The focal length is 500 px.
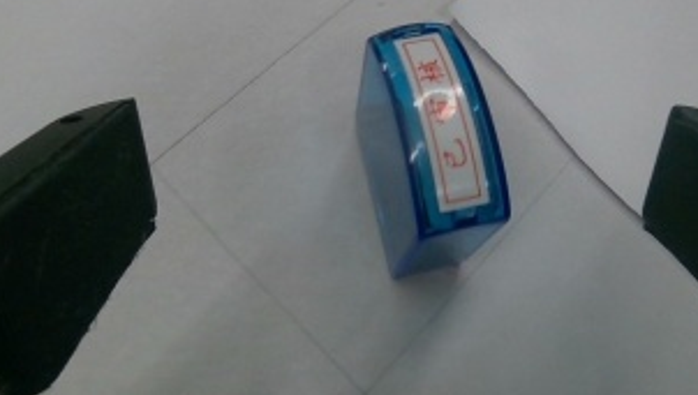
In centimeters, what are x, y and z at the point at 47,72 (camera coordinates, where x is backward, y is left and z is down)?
(-16.2, 9.7, -4.1)

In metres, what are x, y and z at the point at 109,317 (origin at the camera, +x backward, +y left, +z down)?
(-0.141, 0.065, 0.033)

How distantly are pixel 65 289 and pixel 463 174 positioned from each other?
0.226 ft

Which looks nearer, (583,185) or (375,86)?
(375,86)

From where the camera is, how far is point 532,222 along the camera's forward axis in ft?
0.490

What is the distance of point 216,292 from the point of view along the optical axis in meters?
0.143

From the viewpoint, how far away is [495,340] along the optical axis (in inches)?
5.51

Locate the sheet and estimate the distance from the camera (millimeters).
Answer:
[639,63], 165 millimeters

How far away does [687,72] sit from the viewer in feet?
0.540

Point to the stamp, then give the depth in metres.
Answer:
(435, 151), 0.097 metres

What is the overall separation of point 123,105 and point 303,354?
85 millimetres

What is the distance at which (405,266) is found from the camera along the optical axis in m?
0.128

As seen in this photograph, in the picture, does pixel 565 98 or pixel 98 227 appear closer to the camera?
pixel 98 227

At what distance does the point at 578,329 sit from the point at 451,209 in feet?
0.236

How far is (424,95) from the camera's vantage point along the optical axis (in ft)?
0.326

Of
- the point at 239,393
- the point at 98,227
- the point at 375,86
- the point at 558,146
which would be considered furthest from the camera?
the point at 558,146

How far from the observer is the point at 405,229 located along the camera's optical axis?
0.111 m

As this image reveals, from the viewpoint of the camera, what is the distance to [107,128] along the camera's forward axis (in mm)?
77
